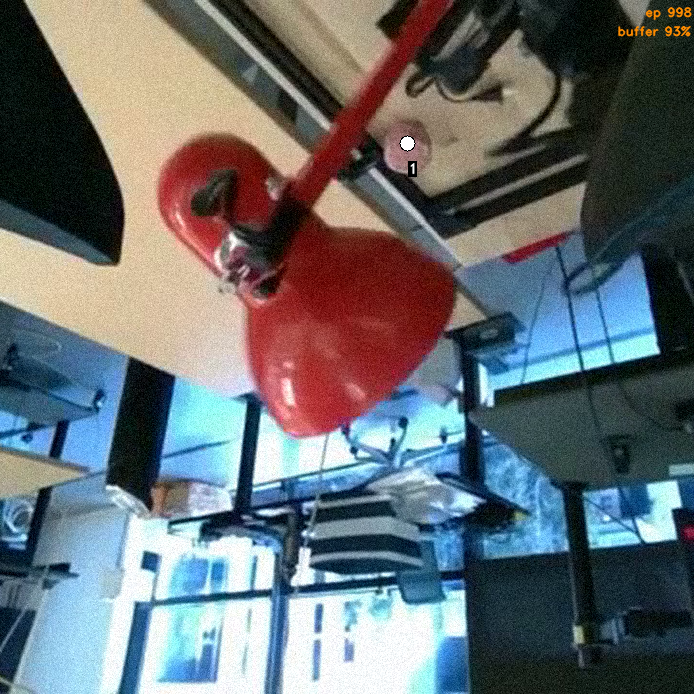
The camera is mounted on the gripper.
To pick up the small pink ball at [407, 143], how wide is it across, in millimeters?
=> I'd put it at 64 mm.
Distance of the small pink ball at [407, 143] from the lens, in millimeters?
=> Somewhere near 816 mm.
